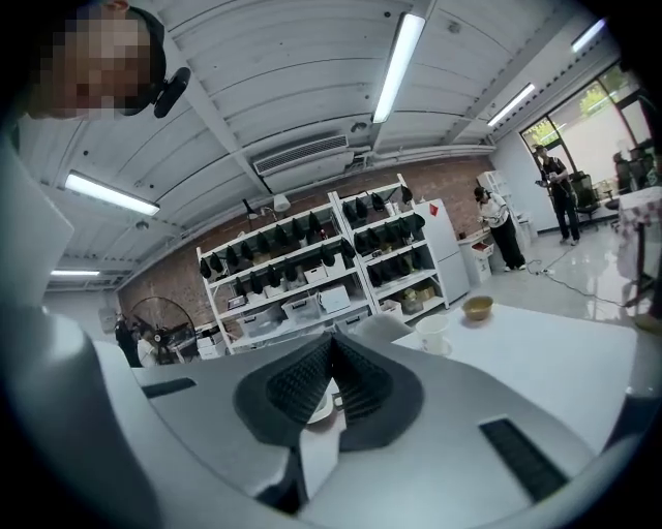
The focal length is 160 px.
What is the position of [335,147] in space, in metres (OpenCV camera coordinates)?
(0.079, -1.687, 2.036)

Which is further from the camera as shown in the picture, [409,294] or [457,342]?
[409,294]

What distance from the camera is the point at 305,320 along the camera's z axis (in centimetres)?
195.4

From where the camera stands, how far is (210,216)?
9.366ft

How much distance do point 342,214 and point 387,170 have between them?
185.4 centimetres

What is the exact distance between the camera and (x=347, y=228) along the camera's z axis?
6.599ft

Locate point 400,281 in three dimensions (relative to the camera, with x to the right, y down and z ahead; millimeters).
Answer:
(1005, 307, 2107)

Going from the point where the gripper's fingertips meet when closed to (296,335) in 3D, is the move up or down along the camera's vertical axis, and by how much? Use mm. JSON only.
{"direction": "down", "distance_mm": 993}

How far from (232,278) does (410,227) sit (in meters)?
2.552

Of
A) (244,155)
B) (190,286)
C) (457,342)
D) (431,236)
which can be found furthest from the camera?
(190,286)

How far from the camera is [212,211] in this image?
8.978 feet

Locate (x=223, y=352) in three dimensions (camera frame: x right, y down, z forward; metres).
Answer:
(-1.896, 1.658, 2.229)

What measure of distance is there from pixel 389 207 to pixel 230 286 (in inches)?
120.67

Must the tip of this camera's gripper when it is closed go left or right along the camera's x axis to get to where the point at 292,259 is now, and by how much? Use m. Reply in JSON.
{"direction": "left", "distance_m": 0.540}

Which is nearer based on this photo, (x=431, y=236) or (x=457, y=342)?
(x=457, y=342)

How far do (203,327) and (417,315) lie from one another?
11.711ft

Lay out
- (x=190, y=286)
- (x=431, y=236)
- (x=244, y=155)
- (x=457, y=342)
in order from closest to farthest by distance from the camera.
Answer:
(x=457, y=342) → (x=244, y=155) → (x=431, y=236) → (x=190, y=286)

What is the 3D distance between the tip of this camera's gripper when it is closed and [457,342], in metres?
0.542

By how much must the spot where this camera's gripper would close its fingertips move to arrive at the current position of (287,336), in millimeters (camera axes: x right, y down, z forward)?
(-598, 1015, 1910)

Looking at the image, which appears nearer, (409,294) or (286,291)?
(286,291)

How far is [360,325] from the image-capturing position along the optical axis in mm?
908

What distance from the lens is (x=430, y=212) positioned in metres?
2.146

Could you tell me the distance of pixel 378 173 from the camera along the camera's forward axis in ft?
9.508

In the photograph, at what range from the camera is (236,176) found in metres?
2.188

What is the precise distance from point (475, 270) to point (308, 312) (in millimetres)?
3081

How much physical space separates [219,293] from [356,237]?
273.6cm

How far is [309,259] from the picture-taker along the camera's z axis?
2.568 m
